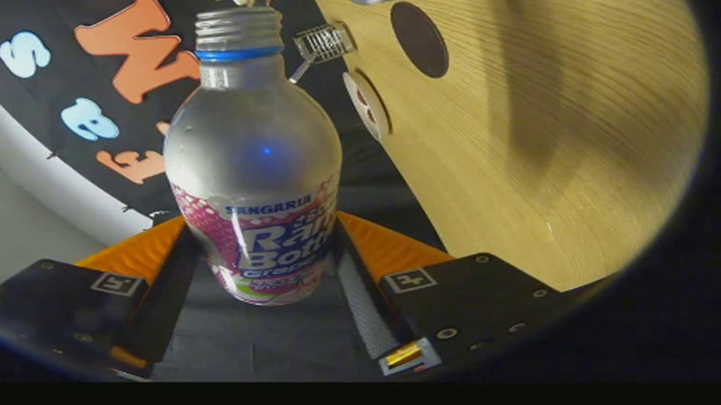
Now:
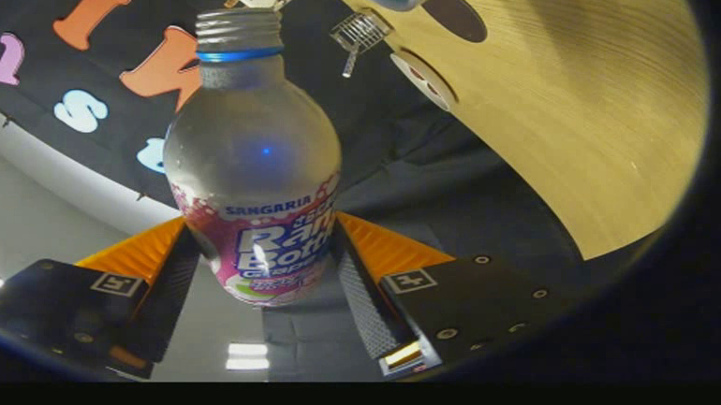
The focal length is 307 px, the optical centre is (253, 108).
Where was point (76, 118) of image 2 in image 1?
[17, 60]
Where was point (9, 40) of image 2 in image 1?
out of view
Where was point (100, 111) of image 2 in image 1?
[42, 59]
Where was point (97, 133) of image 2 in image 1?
[31, 80]
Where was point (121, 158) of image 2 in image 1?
[45, 111]
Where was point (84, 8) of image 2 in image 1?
out of view
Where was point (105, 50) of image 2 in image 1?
[73, 1]
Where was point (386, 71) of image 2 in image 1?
[332, 89]
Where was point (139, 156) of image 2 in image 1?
[64, 114]
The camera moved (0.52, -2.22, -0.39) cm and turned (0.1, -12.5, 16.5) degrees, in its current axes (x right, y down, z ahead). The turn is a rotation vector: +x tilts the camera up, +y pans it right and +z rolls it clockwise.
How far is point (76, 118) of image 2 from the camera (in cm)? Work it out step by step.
In image 1: (17, 60)
Lens distortion: too large to triangulate
Estimated depth ≈ 100.5 cm
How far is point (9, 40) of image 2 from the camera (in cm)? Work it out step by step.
In image 1: out of view, so can't triangulate
Estimated depth ≈ 78.2 cm
